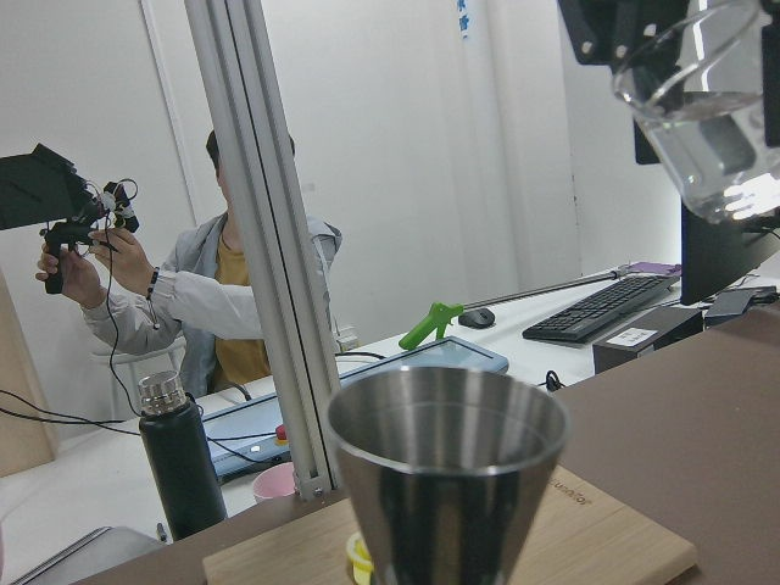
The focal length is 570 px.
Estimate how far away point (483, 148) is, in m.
2.62
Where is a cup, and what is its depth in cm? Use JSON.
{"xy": [691, 85], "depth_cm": 21.7}
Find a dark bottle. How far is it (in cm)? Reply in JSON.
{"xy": [172, 427], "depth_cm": 66.6}
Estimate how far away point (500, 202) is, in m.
2.63
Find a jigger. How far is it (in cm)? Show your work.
Position in the image: (434, 490)
Endpoints: (341, 475), (549, 475)
Span in the image = 549 - 341 = 208 px
Physical span ≈ 5.9 cm
Depth = focal length × physical span / span in the image = 570 × 5.9 / 208 = 16.2 cm
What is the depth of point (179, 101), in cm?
225.6
